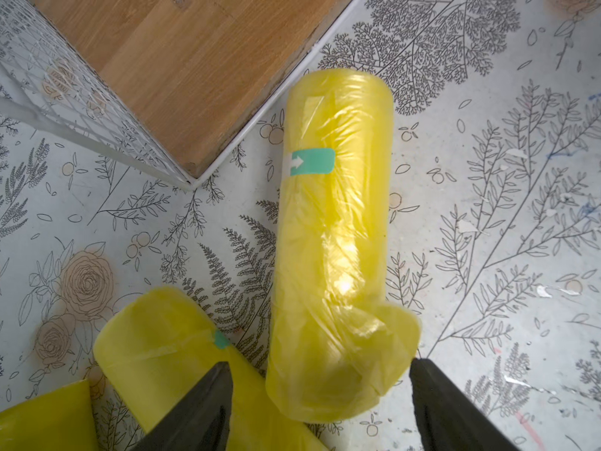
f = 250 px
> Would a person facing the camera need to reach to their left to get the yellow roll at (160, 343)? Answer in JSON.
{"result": "no"}
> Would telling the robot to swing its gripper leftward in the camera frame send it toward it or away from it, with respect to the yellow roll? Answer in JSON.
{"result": "toward it"}
